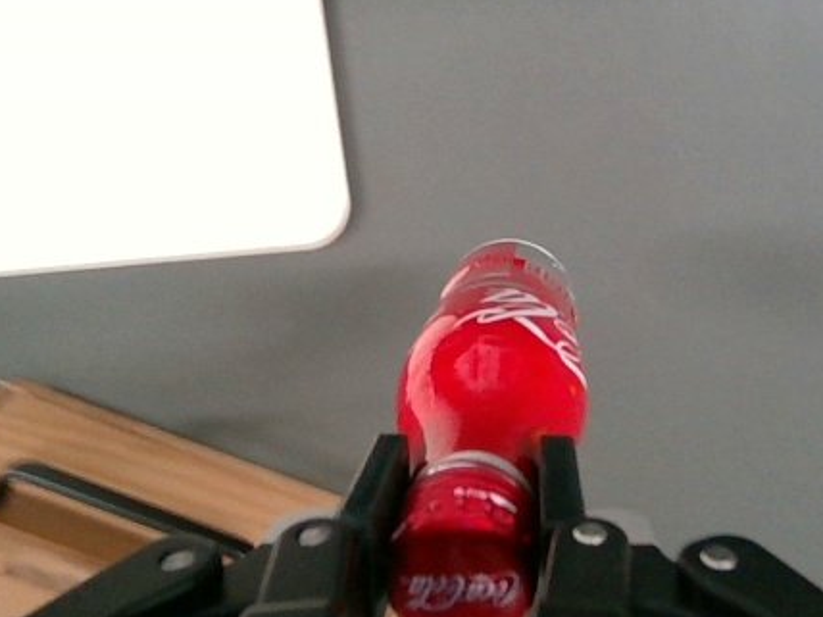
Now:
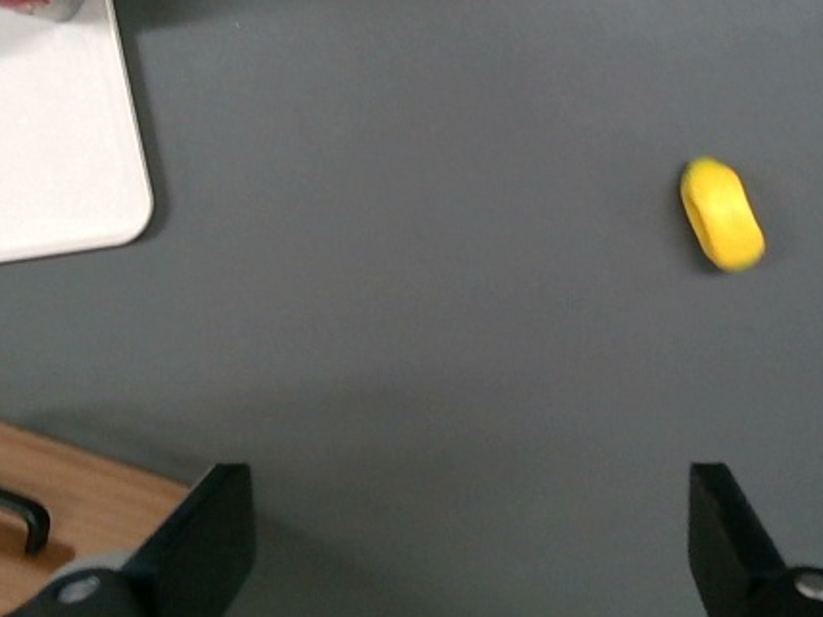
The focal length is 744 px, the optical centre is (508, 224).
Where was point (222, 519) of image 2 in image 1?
on the gripper
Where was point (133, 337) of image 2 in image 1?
[312, 346]
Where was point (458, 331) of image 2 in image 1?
[675, 357]
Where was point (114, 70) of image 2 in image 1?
[311, 45]
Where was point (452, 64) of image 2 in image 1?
[706, 66]
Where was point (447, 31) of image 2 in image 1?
[704, 28]
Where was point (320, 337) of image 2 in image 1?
hidden
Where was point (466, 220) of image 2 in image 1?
[699, 240]
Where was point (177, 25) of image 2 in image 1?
out of view
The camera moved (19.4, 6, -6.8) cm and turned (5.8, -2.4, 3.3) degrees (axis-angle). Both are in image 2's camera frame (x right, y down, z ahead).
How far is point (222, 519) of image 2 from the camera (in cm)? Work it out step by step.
Same point in image 1: it moves with the camera, so can't triangulate
Depth ≈ 12.6 cm
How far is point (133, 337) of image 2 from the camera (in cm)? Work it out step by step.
Same point in image 1: (312, 346)
Lens distortion: small
Without the rotation = (312, 346) rotated by (-5.8, 2.4, -3.3) degrees = (351, 434)
Shift in x = 351 - 133 = 218 px
Pixels from centre = 351 - 508 = -157 px
Depth = (focal length * move right - pixels from centre * move ahead) / shift = (744 * 19.4 - (-157) * (-6.8)) / 218 = (14433.6 - 1067.6) / 218 = 13366 / 218 = 61.3 cm
